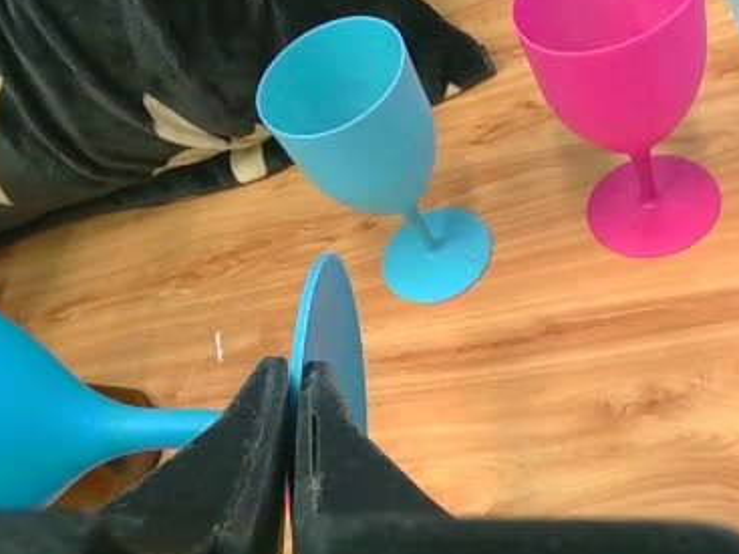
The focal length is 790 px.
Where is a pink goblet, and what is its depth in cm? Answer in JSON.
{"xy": [611, 17], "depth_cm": 39.5}
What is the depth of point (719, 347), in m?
0.405
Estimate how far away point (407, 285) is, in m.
0.510
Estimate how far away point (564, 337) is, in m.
0.445
